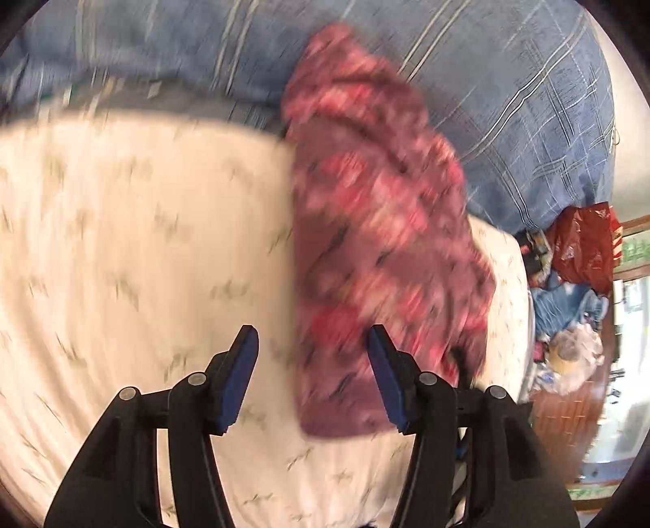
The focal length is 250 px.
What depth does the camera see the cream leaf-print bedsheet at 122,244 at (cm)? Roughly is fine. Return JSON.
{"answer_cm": 10}

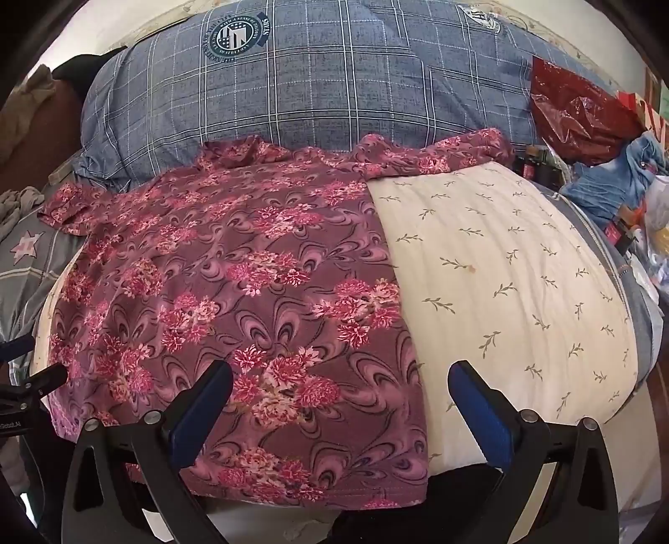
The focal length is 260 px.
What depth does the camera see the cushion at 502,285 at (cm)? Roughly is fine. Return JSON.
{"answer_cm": 19}

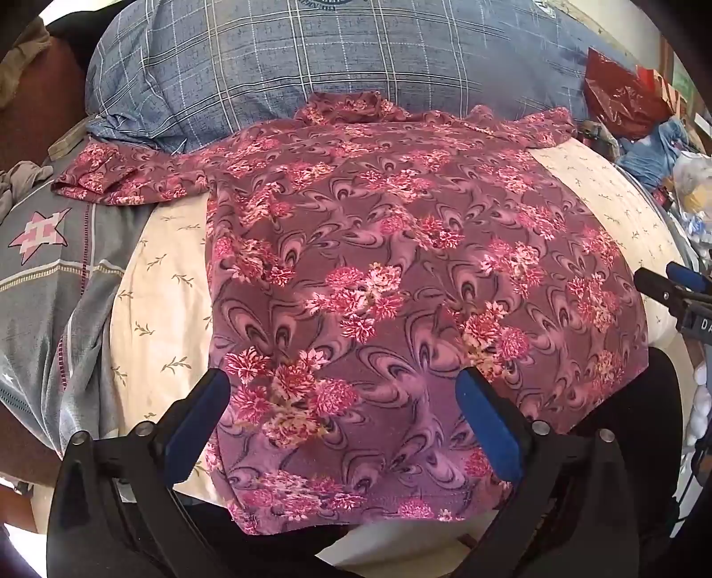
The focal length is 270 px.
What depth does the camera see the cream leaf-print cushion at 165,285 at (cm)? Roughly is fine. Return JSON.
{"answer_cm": 20}

